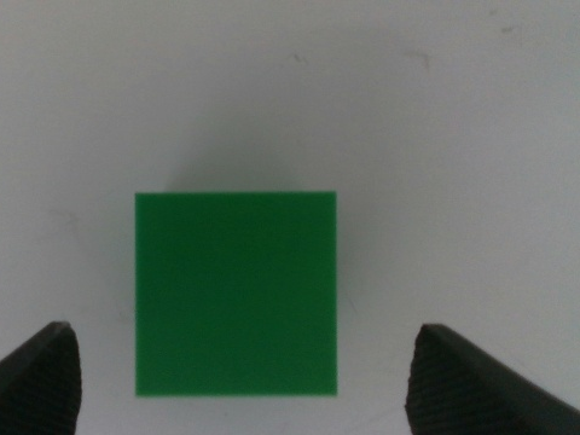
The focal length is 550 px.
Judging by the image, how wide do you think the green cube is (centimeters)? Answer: It measures about 5.3cm.
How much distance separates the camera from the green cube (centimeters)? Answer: About 13.8cm from the camera.
